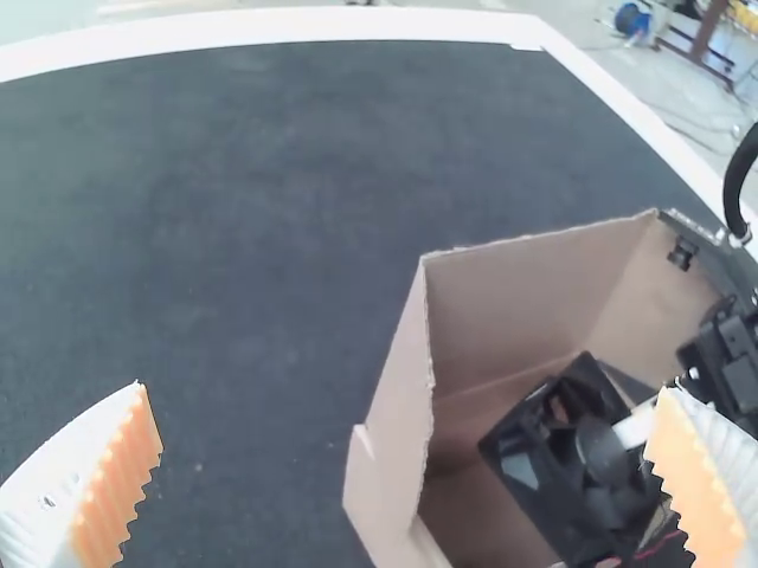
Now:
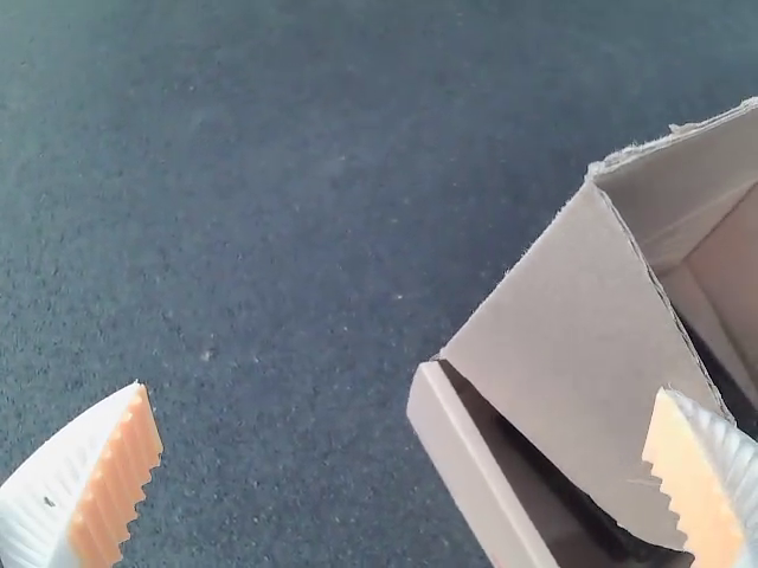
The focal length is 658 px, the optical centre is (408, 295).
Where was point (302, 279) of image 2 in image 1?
[267, 427]
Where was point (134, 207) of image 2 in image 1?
[147, 364]
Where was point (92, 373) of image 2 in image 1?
hidden
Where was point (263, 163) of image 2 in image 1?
[241, 349]
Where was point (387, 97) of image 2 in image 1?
[329, 314]
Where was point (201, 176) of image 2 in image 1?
[197, 352]
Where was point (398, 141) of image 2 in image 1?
[335, 345]
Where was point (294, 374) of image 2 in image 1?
[260, 485]
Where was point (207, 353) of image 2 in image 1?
[199, 466]
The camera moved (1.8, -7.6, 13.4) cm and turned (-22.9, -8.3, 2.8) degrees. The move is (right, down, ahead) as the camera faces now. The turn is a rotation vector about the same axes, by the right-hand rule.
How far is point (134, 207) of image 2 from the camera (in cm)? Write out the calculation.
Match in image 1: (147, 364)
Lens distortion: too large to triangulate
Depth ≈ 31.4 cm
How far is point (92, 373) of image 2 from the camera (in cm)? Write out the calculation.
Match in image 1: hidden, so can't triangulate
Depth ≈ 28.0 cm
